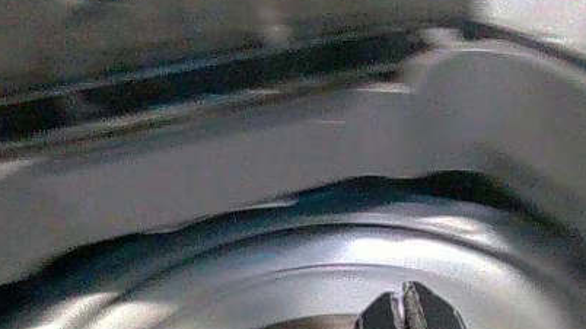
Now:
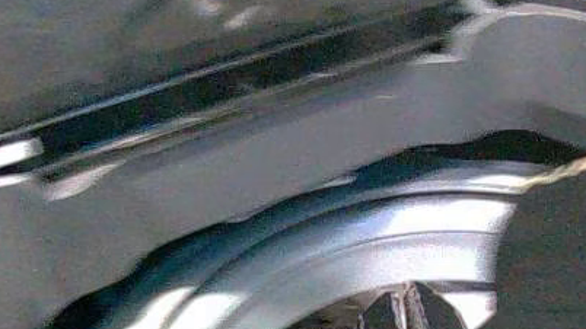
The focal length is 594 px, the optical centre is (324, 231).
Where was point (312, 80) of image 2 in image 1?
[252, 96]
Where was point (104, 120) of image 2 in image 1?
[24, 114]
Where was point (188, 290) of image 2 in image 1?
[105, 298]
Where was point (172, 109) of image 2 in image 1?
[98, 111]
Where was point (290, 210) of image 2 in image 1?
[227, 227]
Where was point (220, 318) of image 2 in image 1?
[140, 328]
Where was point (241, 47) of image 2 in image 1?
[177, 54]
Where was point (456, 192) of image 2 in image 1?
[410, 229]
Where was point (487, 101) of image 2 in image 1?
[442, 137]
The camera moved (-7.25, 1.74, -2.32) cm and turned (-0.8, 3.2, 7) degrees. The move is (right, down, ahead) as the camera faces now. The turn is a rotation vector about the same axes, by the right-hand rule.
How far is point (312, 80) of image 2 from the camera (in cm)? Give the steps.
Same point in image 1: (252, 96)
Lens distortion: small
With the camera's turn undone = (252, 96) rotated by (0.8, -3.2, -7) degrees = (201, 98)
Disparity in x = 201 - 312 = -111 px
Pixels from centre = 201 - 324 = -123 px
Depth = (focal length · move right - pixels from centre · move ahead) / disparity = (594 · (-7.25) - (-123) · (-2.32)) / (-111) = (-4306.5 - 285.36) / (-111) = -4591.86 / (-111) = 41.4 cm
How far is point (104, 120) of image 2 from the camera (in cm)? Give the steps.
Same point in image 1: (24, 114)
Lens distortion: small
With the camera's turn undone = (24, 114) rotated by (0.8, -3.2, -7) degrees = (-33, 142)
Disparity in x = -33 - 104 = -137 px
Pixels from centre = -33 - 324 = -357 px
Depth = (focal length · move right - pixels from centre · move ahead) / disparity = (594 · (-7.25) - (-357) · (-2.32)) / (-137) = (-4306.5 - 828.24) / (-137) = -5134.74 / (-137) = 37.5 cm
